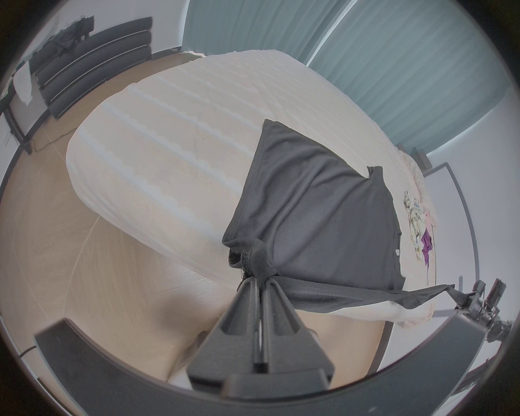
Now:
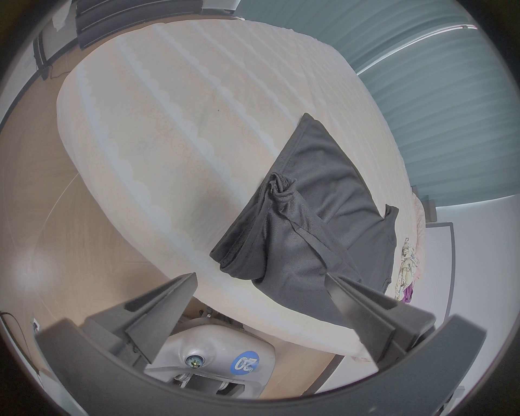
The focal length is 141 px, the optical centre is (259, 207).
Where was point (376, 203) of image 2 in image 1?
[355, 167]
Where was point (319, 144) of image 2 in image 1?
[282, 137]
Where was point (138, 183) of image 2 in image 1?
[166, 196]
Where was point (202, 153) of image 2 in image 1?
[203, 168]
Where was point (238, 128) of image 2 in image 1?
[221, 146]
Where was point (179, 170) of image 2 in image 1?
[191, 182]
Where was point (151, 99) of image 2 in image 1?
[156, 143]
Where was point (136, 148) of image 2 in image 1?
[158, 176]
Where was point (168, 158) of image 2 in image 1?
[181, 177]
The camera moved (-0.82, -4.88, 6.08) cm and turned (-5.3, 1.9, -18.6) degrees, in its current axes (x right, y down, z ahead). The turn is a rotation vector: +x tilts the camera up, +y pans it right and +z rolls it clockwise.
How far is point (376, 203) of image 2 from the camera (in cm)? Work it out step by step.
In image 1: (355, 167)
Lens distortion: too large to triangulate
Estimated depth: about 33.8 cm
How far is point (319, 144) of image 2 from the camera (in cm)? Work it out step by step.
In image 1: (282, 137)
Lens distortion: too large to triangulate
Estimated depth: about 21.5 cm
